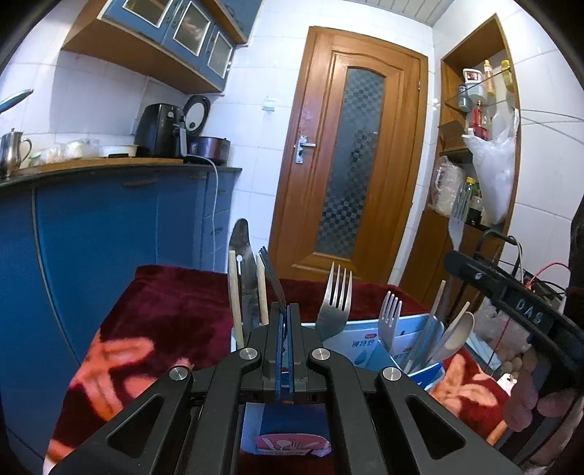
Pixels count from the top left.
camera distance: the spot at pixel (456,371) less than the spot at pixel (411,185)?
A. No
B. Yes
B
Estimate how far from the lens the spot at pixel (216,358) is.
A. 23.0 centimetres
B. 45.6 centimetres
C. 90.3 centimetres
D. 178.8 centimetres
A
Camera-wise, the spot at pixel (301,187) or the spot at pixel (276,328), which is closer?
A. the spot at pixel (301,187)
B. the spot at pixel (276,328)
B
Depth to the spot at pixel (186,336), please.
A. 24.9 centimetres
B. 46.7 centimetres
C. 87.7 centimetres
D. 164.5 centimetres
A
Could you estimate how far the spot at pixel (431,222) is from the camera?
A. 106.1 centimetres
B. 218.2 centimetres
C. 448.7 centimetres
A
